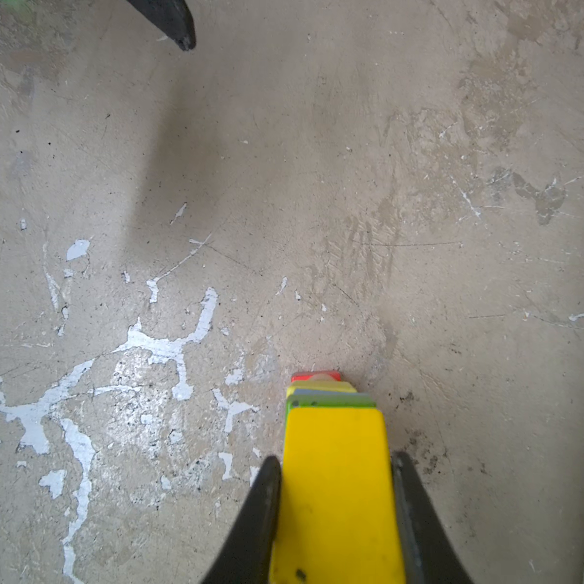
* **the yellow block at <337, 542> from gripper fingertips:** 1.9 cm
